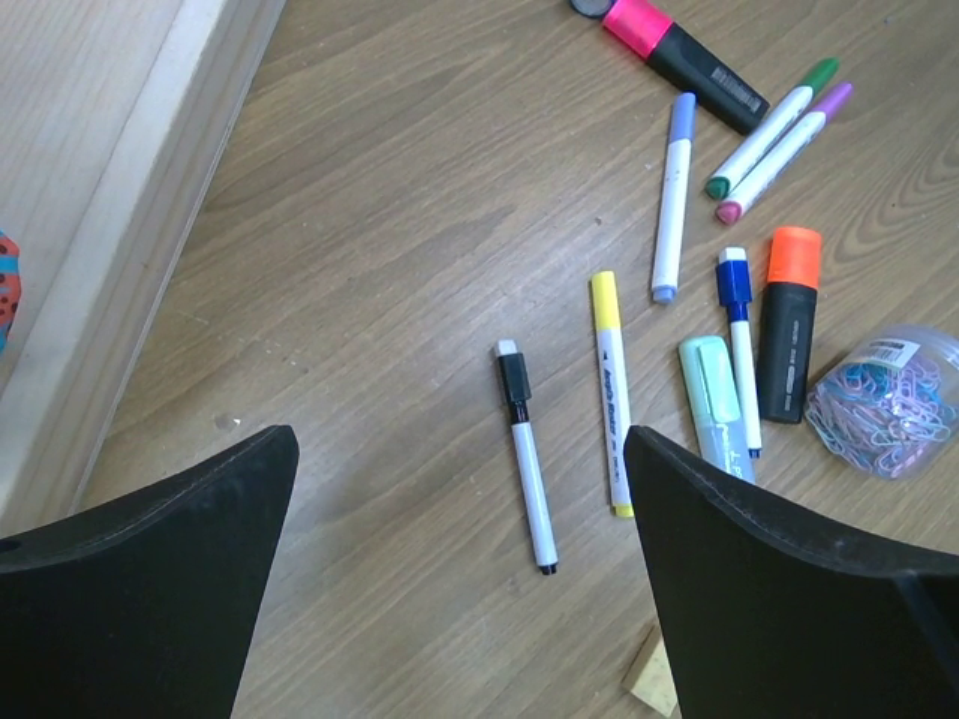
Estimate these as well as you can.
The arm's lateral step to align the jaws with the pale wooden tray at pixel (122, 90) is 16.9 centimetres to the left.
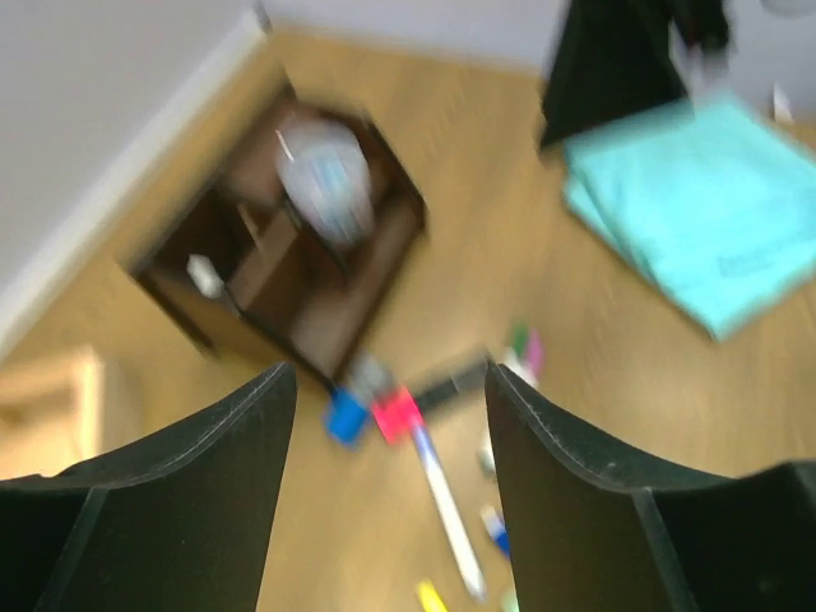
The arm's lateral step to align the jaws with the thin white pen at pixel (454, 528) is 3.7 centimetres to the right.
